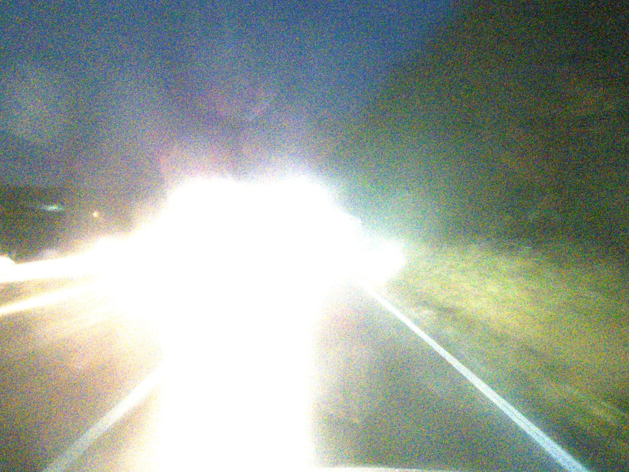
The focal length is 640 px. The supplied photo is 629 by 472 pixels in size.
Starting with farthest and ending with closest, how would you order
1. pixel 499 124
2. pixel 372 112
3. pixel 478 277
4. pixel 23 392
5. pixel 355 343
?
pixel 372 112
pixel 499 124
pixel 478 277
pixel 355 343
pixel 23 392

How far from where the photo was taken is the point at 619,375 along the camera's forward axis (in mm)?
7005

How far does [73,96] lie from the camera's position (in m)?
32.3

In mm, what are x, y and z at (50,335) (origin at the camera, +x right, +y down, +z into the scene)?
(-3884, 1406, 9468)

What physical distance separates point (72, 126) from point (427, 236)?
60.8 ft

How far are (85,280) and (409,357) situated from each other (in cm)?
1270

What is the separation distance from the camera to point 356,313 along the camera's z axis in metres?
12.4

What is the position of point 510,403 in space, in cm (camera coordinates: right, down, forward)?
(186, 152, 604)

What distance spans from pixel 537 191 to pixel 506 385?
12160 millimetres

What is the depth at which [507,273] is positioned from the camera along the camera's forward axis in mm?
15213

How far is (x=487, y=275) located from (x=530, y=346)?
6.61 m

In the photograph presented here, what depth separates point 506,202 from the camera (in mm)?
23276

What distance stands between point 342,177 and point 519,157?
3767 centimetres

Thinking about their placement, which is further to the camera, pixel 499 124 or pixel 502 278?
pixel 499 124

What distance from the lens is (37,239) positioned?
190 ft

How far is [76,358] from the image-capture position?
25.5ft

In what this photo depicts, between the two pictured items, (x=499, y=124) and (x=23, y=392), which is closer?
(x=23, y=392)

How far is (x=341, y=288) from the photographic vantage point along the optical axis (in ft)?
59.6

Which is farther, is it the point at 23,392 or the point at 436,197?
the point at 436,197

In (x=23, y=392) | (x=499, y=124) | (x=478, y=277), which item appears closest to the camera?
(x=23, y=392)

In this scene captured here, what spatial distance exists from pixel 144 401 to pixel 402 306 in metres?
8.64

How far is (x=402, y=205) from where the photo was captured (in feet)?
134

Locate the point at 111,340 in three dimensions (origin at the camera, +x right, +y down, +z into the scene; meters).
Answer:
(-2.89, 1.42, 9.16)
